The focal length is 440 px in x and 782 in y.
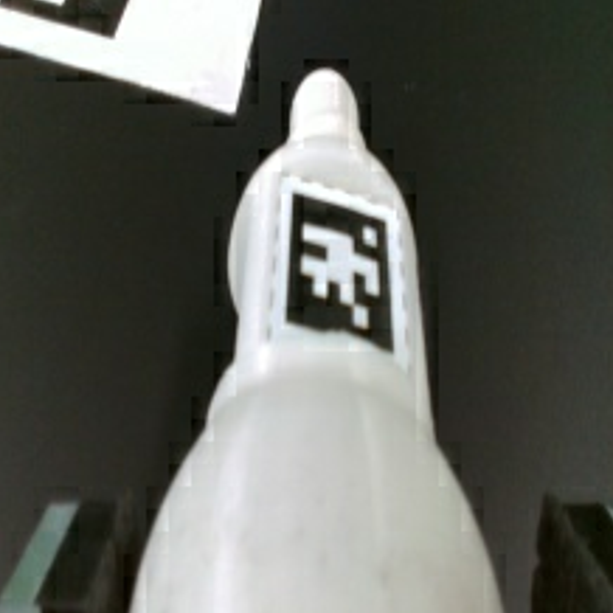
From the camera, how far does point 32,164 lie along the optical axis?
0.144 metres

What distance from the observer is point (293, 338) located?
0.077 m

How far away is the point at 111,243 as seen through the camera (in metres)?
0.135

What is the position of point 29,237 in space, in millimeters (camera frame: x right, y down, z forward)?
(-84, -12, 135)

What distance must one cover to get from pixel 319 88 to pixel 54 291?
0.272 feet

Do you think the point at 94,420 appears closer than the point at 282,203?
No

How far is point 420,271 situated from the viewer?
13.6 cm

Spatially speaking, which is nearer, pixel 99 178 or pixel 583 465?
pixel 583 465

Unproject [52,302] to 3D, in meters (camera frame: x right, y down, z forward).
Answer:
(-0.073, -0.001, 0.128)

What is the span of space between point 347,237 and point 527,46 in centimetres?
12.6

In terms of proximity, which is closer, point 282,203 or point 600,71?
point 282,203

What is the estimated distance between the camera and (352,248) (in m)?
0.086

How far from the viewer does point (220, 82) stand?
159 millimetres

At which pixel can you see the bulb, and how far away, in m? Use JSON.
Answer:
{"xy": [327, 414], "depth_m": 0.067}

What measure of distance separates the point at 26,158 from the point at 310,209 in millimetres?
108

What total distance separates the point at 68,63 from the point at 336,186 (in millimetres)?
118

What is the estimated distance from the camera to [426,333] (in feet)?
0.426

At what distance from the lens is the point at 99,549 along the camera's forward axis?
0.070 m
